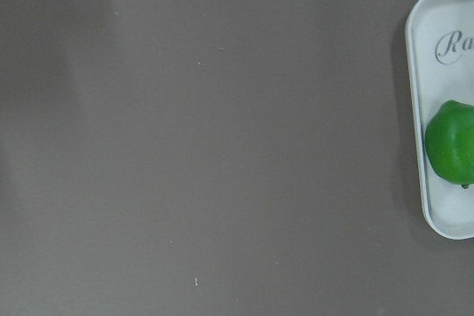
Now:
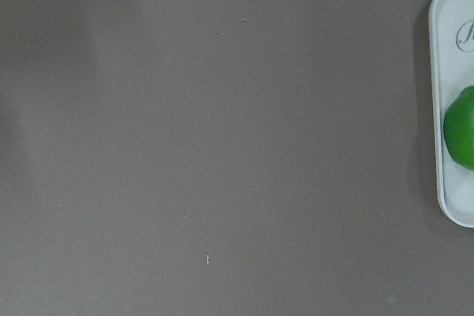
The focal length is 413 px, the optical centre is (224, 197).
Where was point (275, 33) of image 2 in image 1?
[252, 58]
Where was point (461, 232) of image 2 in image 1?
[447, 244]
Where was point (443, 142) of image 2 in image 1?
[425, 156]
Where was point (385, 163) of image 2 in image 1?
[368, 180]
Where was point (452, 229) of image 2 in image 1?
[438, 241]
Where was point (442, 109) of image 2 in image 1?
[423, 124]
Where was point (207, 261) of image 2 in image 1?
[196, 283]
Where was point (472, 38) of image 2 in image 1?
[452, 50]
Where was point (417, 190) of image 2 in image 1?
[402, 204]
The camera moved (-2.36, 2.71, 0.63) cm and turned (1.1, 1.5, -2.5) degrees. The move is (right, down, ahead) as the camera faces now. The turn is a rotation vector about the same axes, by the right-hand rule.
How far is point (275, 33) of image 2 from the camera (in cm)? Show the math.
Same point in image 1: (252, 58)
Lens distortion: small
Corrected for the turn = (252, 58) rotated by (-1.1, -1.5, 2.5) degrees = (247, 68)
Parallax in y = 68 − 33 = 35 px
Pixels from centre = 68 − 197 = -129 px
Depth = (focal length × move down − pixels from centre × move ahead) / parallax = (413 × 2.71 − (-129) × 0.63) / 35 = (1119.23 − (-81.27)) / 35 = 1200.5 / 35 = 34.3 cm
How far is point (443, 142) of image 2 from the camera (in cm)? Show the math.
Same point in image 1: (425, 156)
Lens distortion: small
Corrected for the turn = (425, 156) rotated by (-1.1, -1.5, 2.5) degrees = (413, 173)
Parallax in y = 173 − 142 = 31 px
Pixels from centre = 173 − 197 = -24 px
Depth = (focal length × move down − pixels from centre × move ahead) / parallax = (413 × 2.71 − (-24) × 0.63) / 31 = (1119.23 − (-15.12)) / 31 = 1134.35 / 31 = 36.6 cm
